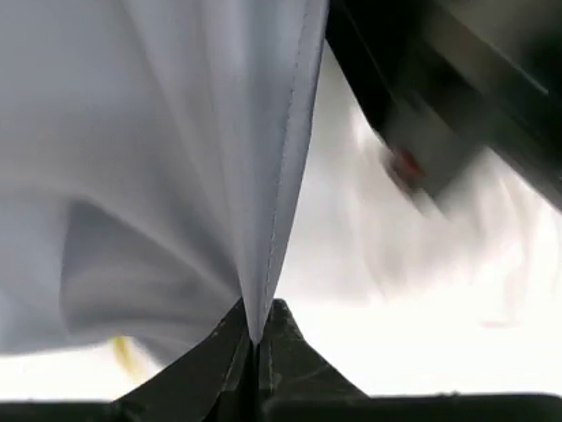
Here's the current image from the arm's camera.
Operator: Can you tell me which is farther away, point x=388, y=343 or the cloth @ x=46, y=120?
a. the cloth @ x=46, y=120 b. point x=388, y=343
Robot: b
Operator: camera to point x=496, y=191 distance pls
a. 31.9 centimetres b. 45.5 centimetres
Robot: a
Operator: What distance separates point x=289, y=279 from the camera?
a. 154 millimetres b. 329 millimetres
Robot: b
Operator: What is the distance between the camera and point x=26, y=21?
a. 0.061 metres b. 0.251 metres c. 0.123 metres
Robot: b
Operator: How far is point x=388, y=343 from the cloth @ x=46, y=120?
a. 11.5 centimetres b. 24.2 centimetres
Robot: b
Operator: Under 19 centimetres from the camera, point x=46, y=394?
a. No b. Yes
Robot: a
